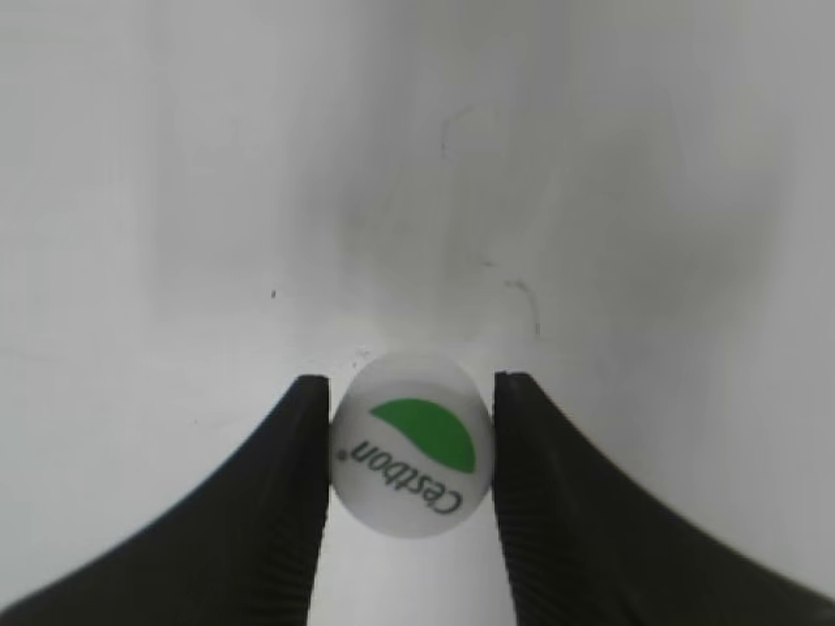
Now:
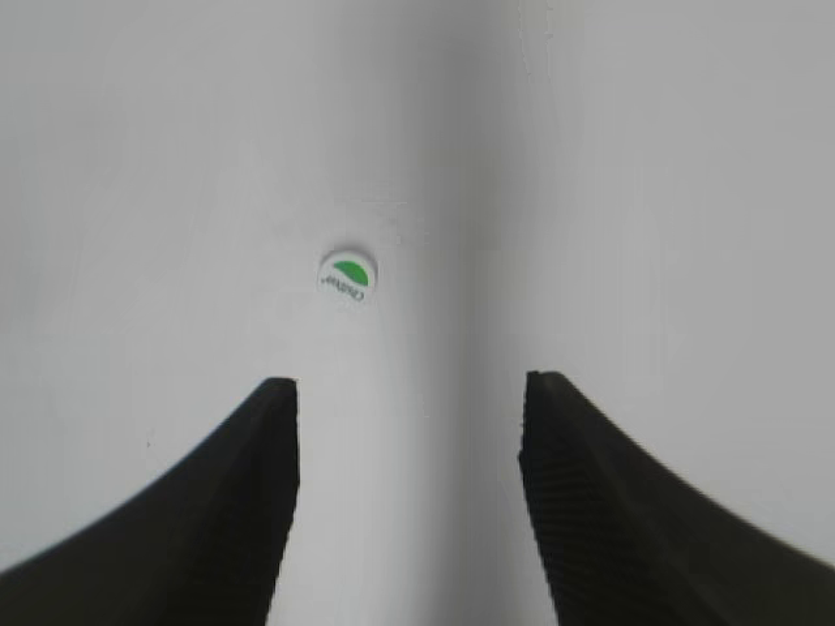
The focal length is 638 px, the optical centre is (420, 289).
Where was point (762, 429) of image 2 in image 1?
out of view
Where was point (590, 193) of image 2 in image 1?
out of view
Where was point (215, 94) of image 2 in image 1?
out of view
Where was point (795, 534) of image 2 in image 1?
out of view
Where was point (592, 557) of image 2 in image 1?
on the gripper
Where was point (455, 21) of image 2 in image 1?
out of view
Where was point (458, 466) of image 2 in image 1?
out of view
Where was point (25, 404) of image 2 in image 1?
out of view
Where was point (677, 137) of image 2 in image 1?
out of view
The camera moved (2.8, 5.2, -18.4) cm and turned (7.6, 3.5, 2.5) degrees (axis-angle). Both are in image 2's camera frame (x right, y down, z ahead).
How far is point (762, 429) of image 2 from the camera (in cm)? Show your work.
Same point in image 1: out of view, so can't triangulate
Depth by eye: about 36.1 cm
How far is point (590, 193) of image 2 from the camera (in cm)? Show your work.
Same point in image 1: out of view, so can't triangulate
Depth by eye: about 33.7 cm
